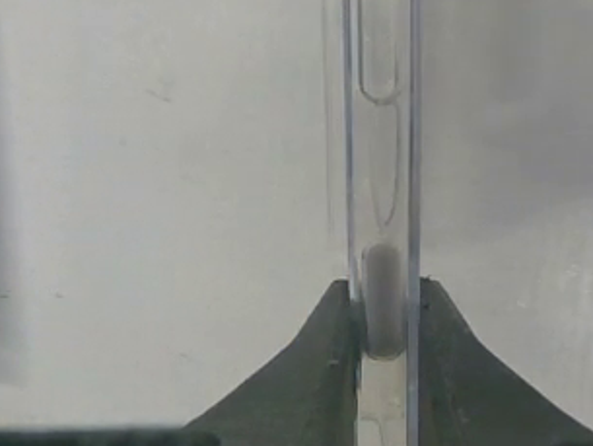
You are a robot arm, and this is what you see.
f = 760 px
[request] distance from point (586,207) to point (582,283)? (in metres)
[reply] The distance is about 0.022 metres.
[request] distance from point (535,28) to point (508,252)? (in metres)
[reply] The distance is about 0.062 metres.
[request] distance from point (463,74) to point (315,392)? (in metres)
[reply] The distance is about 0.133 metres.
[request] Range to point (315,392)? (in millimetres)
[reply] Around 91 millimetres.
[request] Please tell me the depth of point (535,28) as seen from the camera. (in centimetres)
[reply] I'd say 18.9 centimetres.
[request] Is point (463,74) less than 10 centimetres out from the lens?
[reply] No
